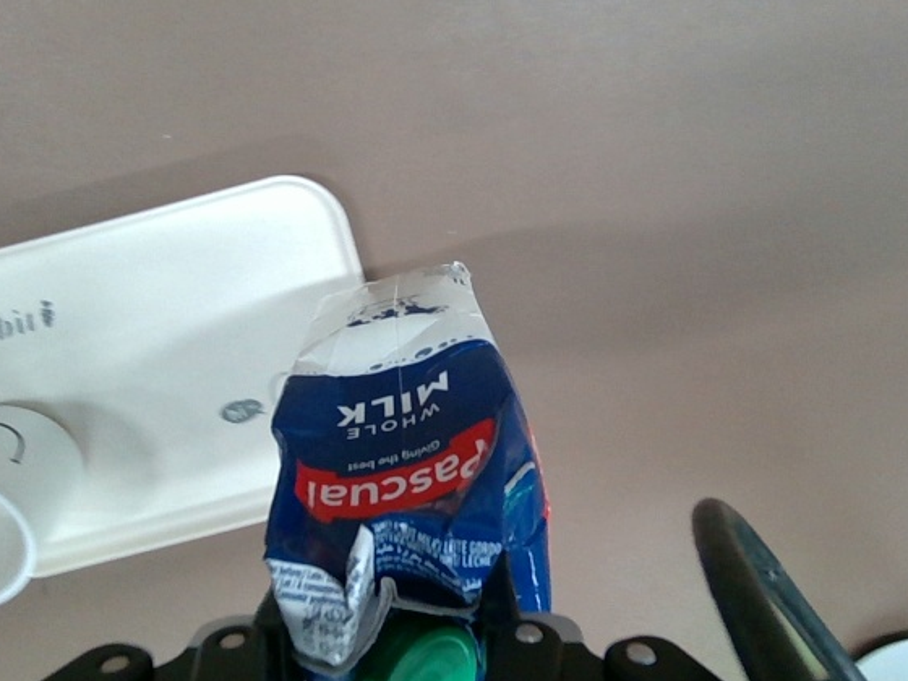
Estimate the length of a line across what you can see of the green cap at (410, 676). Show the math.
Real span ~ 2.4 cm
Edge pixels: (355, 676), (475, 676)
Span in the image = 475 - 355 = 120 px
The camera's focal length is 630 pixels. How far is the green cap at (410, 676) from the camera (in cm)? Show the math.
Distance = focal length * real span / span in the image = 630 * 2.4 / 120 = 12.6 cm
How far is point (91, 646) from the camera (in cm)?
48.0
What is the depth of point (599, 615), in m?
0.523
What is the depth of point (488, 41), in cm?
35.4
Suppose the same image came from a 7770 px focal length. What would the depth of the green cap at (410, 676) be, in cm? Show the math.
Distance = focal length * real span / span in the image = 7770 * 2.4 / 120 = 155.4 cm
